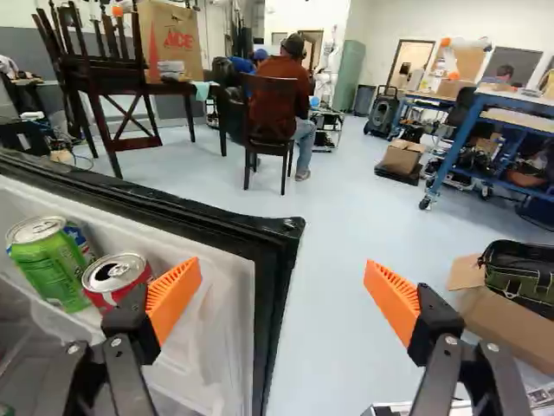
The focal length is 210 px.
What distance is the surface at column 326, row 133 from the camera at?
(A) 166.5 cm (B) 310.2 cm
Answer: (B)
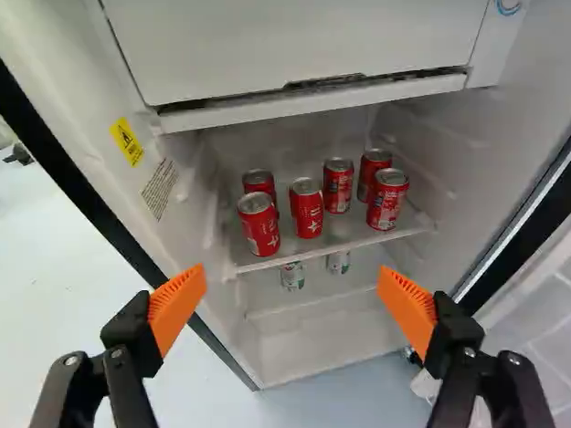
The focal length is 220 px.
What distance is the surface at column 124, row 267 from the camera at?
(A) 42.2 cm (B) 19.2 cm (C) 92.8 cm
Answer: (C)
